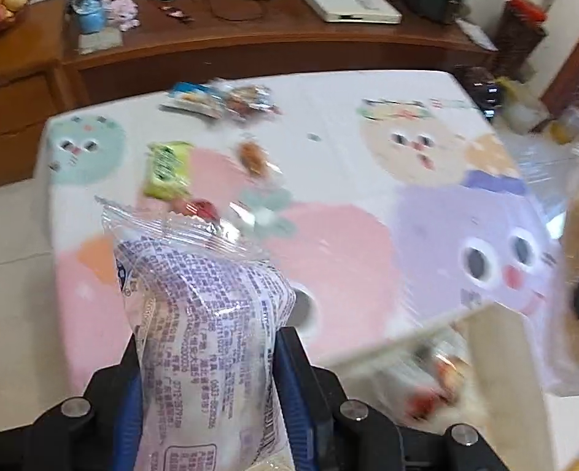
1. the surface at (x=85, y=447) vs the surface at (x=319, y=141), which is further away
surface at (x=319, y=141)
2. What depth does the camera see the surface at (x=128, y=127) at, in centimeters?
41.9
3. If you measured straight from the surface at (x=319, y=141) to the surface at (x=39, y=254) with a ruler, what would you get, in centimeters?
93.2
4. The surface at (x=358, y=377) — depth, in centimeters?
31.1
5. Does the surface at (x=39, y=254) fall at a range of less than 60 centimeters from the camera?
no
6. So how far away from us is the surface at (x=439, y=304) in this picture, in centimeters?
39.3
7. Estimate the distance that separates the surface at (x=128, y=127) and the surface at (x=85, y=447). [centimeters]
42.9
